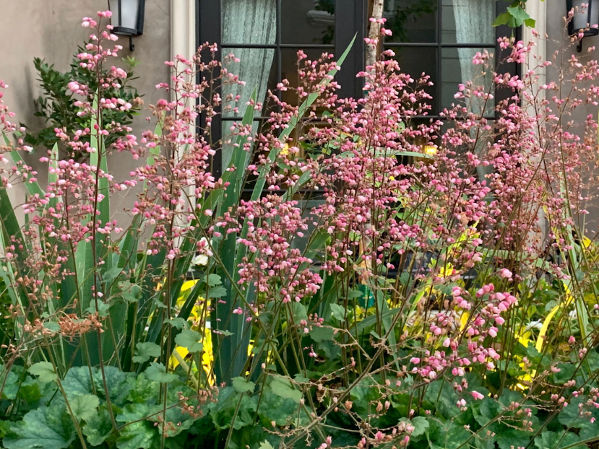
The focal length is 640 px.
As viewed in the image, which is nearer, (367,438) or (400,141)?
(367,438)

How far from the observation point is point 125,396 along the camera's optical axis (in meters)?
0.95

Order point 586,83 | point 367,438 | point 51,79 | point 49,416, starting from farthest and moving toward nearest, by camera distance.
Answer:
point 51,79 → point 586,83 → point 49,416 → point 367,438

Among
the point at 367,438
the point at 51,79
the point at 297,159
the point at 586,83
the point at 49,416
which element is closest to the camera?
the point at 367,438

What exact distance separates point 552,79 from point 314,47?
5.10ft

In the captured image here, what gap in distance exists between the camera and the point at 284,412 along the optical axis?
0.92 meters

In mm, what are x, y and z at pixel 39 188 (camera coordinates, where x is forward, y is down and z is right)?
(1157, -63, -443)

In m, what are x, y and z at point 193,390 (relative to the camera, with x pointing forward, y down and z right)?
(0.95, 0.24, -0.15)

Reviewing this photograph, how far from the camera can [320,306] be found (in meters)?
1.14

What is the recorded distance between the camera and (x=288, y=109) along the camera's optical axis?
1.10m

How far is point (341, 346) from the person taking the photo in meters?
1.04

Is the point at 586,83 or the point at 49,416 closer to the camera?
the point at 49,416

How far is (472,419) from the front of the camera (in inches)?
36.2

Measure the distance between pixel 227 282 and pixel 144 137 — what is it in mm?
355

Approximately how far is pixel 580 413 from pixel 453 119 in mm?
517

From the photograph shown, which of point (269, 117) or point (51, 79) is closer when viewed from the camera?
point (269, 117)

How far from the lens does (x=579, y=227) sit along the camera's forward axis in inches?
45.0

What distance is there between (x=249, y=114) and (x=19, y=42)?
3.17m

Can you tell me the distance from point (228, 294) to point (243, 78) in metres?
3.20

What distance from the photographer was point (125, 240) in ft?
3.91

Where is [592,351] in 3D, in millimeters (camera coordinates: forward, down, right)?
(1118, 229, 526)

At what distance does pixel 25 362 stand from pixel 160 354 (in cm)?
19

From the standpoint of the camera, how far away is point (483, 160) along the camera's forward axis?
3.38 ft
